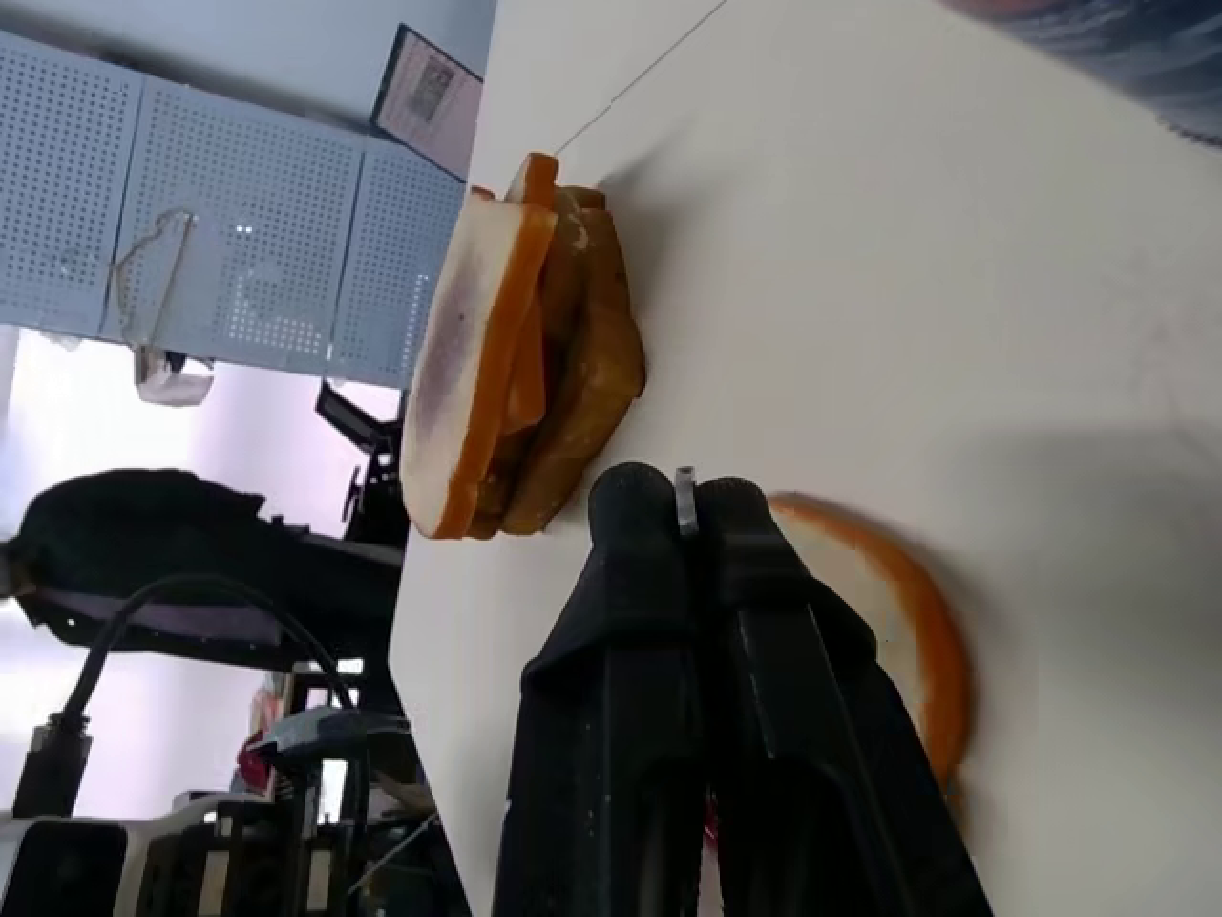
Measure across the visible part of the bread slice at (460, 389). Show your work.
True span ≈ 13.3 cm
Edge pixels: (424, 533), (509, 203)
Span in the image = √((509 − 424)² + (533 − 203)²) = 341 px
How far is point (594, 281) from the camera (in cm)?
28.6
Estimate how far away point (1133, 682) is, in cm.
10.4
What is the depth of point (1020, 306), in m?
0.131
